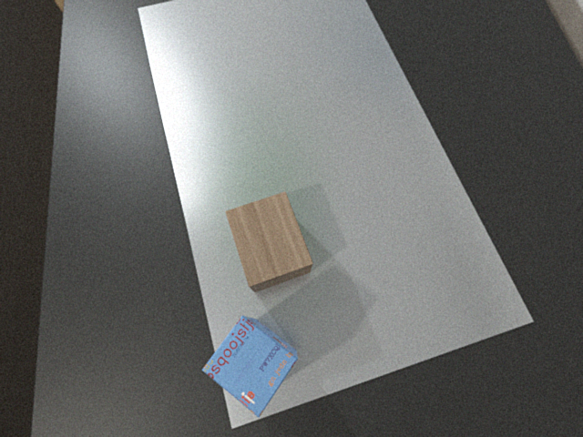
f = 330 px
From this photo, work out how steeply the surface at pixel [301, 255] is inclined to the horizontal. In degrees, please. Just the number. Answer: 0
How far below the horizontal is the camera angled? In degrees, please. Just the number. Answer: 71
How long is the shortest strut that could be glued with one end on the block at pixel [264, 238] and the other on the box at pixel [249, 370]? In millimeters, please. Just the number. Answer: 23
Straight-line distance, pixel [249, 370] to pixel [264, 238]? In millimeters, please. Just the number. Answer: 103
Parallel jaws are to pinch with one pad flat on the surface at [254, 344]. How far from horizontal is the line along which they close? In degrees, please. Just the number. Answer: 90
